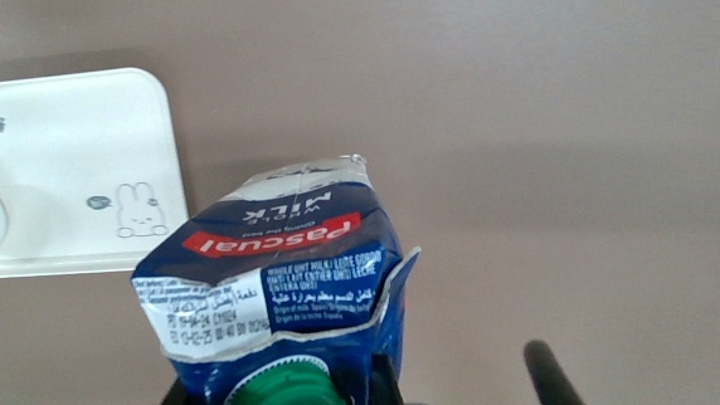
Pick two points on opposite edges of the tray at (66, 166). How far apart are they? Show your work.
True size ≈ 22.1 cm
Edge pixels: (40, 80), (61, 274)
Size in pixels = √((61 - 40)² + (274 - 80)²) = 195 px
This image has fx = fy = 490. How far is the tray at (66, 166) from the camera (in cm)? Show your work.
Distance = focal length · true size / size in pixels = 490 · 22.1 / 195 = 55.5 cm
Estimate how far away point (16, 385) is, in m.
0.629
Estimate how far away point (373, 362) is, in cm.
14.5
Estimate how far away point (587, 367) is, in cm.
55.5
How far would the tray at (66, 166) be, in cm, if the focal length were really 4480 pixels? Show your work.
Distance = focal length · true size / size in pixels = 4480 · 22.1 / 195 = 507.7 cm
